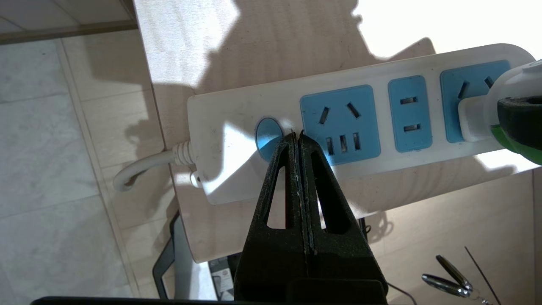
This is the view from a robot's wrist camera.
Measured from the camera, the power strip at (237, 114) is 12.1 cm away.
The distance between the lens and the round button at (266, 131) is 12.3 cm.
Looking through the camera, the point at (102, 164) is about 82.9 cm away.
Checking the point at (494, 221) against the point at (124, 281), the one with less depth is the point at (124, 281).
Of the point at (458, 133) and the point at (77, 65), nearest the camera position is the point at (458, 133).
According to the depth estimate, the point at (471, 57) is 12.5 cm from the camera.
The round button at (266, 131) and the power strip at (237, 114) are 1.5 cm apart.
